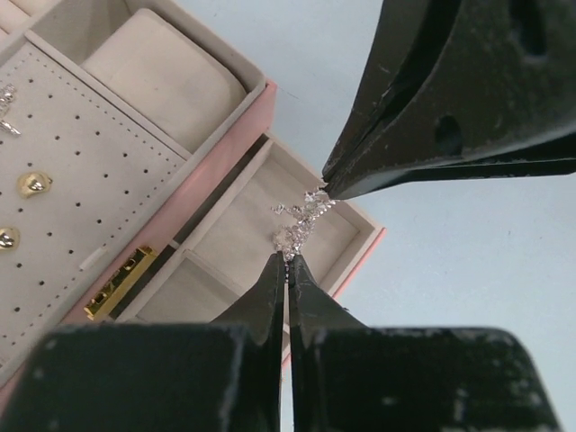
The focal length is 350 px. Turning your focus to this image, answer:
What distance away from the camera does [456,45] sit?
5.1 cm

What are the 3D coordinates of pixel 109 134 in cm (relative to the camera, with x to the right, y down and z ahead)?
(-8.1, -3.7, 15.5)

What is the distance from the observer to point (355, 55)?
0.857 feet

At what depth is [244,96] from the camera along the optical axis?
0.174 metres

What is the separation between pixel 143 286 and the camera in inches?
7.27

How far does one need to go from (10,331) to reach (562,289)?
0.325 meters

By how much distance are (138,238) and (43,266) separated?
0.124 feet

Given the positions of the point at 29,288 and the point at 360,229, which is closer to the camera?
the point at 29,288

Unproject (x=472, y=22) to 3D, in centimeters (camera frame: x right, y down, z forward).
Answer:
(2.4, -2.6, 4.5)

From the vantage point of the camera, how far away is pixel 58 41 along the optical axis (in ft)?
0.571

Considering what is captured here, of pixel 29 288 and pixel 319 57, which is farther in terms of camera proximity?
pixel 319 57

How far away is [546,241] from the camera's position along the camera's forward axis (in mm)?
255

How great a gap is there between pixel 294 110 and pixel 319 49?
0.053 metres

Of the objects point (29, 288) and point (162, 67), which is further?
point (162, 67)

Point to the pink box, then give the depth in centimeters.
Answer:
(235, 155), 18.6 centimeters

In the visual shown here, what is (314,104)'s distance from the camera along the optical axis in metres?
0.251

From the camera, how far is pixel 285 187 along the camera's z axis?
0.230m

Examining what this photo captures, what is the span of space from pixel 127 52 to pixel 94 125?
3.8 centimetres

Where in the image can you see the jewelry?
[300,220]
